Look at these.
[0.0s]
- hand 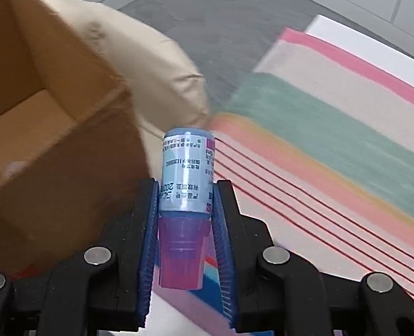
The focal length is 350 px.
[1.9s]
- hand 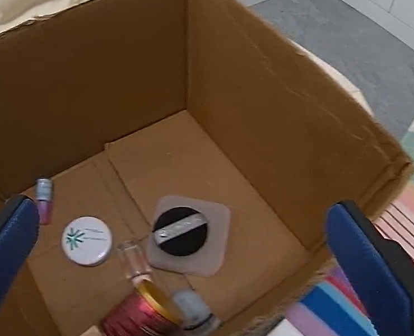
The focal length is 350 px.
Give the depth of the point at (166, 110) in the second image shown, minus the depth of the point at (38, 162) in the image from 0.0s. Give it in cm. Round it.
26cm
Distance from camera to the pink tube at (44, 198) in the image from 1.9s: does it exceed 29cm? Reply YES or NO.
YES
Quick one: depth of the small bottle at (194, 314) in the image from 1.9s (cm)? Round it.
33cm
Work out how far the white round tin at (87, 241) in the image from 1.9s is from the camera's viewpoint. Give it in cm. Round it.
36cm
